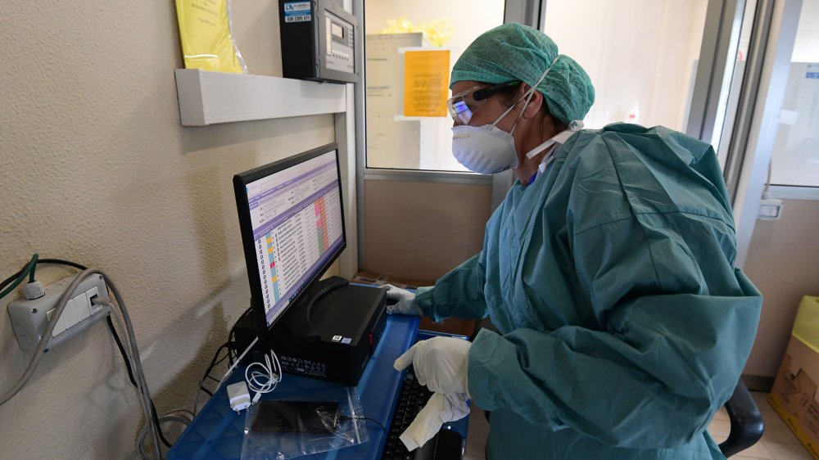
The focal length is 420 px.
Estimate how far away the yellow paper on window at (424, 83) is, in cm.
177.3
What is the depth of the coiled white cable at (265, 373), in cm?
93.8
